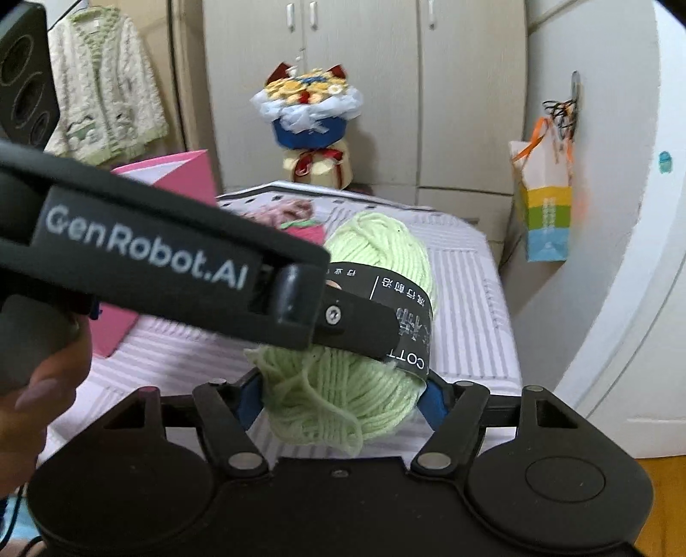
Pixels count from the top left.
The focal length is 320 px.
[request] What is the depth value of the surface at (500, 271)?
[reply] About 46.2 inches.
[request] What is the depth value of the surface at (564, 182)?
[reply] About 20.0 inches.
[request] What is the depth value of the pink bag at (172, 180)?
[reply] About 12.6 inches.
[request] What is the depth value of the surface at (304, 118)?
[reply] About 26.1 inches.
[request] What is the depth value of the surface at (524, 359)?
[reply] About 31.5 inches.
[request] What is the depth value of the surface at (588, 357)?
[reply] About 19.2 inches.
